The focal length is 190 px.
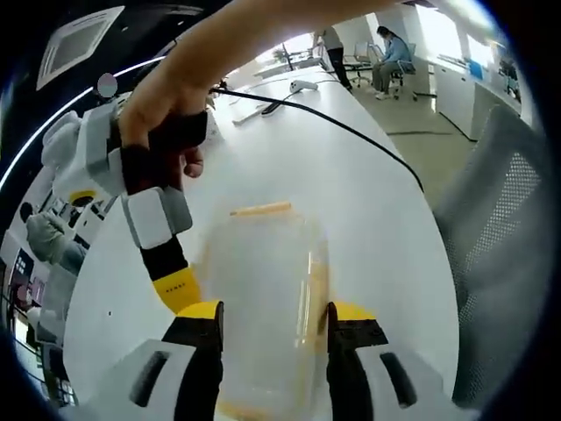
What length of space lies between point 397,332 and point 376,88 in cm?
361.0

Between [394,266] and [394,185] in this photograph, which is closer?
[394,266]

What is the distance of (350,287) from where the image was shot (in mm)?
170

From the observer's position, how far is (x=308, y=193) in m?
0.27

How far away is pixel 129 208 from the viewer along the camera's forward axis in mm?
76

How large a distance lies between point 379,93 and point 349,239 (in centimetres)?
335.9

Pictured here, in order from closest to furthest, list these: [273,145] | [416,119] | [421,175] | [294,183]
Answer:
1. [294,183]
2. [273,145]
3. [421,175]
4. [416,119]

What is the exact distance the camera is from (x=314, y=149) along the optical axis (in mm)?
339

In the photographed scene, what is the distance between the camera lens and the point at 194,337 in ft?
0.21

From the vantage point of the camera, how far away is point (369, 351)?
5.4cm

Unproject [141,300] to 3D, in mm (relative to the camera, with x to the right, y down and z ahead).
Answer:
(-250, 153, 247)

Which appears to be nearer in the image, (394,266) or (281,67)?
(394,266)

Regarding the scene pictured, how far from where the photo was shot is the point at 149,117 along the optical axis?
8.9cm

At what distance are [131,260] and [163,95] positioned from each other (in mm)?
413

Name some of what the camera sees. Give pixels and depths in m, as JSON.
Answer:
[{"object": "white tabletop", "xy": [368, 202], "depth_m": 0.225}]

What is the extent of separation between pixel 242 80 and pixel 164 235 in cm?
438.4

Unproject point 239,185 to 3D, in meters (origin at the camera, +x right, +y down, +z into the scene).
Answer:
(-0.072, -0.059, 0.343)

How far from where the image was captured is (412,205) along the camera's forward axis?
0.20 m
